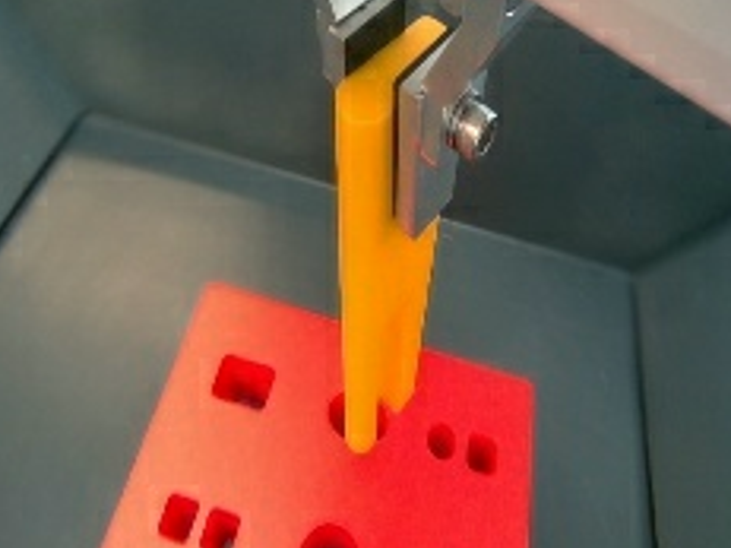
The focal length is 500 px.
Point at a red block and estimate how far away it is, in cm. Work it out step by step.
Position in the image: (245, 473)
Edges: (128, 486), (530, 486)
Apparent size = 530 - 128 = 402 px
True size ≈ 23.5 cm
Depth = focal length · true size / apparent size = 500 · 23.5 / 402 = 29.2 cm
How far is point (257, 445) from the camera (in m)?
0.296
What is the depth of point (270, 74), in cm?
41.8
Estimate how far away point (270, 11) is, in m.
0.389
